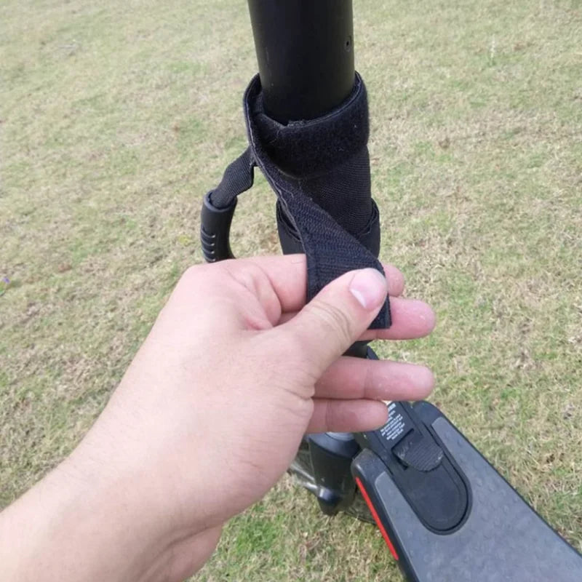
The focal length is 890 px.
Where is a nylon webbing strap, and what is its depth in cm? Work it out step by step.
Location: (299, 197)
Endpoints: (255, 77), (373, 328)
Span in pixels = sqrt((373 - 255)**2 + (328 - 77)**2) = 277 px
True span ~ 12.4 cm
Depth = focal length * true span / span in pixels = 890 * 12.4 / 277 = 39.8 cm
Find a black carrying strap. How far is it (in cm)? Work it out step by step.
Location: (313, 186)
Endpoints: (256, 77), (387, 326)
Span in pixels = sqrt((387 - 256)**2 + (326 - 77)**2) = 281 px
True span ~ 12.6 cm
Depth = focal length * true span / span in pixels = 890 * 12.6 / 281 = 39.9 cm
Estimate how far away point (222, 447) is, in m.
0.385
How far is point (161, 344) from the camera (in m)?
0.410
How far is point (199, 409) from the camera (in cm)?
38.5
